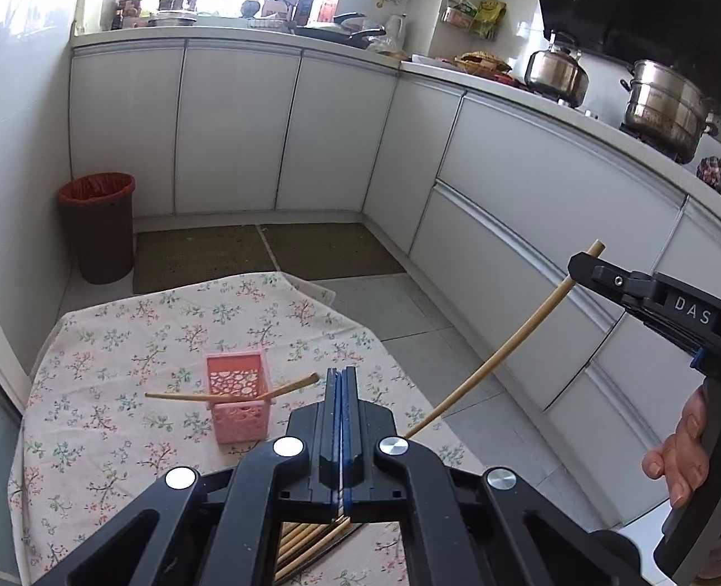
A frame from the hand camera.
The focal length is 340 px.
What's the camera's distance to the pink basket at <237, 410>? -> I'd estimate 345 mm.
Tell me how far into the scene the floral cloth at <111, 320> sits, measured from the camera. -> I'd estimate 472 mm.
Distance between the floral cloth at <111, 320> and the pink basket at <237, 410> please -> Approximately 328 mm.
Point <540, 221> is how far from the camera? -> About 776 mm.
Give me the depth of point <248, 62>. -> Maybe 906 mm.
Tell me the distance from the viewpoint to point <389, 274>. -> Point <389, 274> sits about 1315 mm away.
Find the depth of point <424, 161>. -> Its depth is about 1127 mm.
